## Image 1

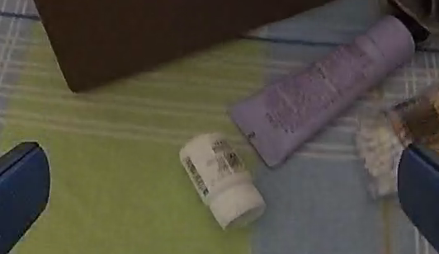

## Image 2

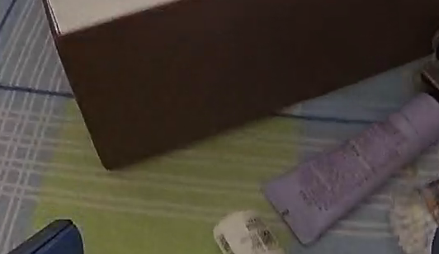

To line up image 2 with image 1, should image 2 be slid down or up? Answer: up
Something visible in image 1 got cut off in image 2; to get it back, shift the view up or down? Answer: down
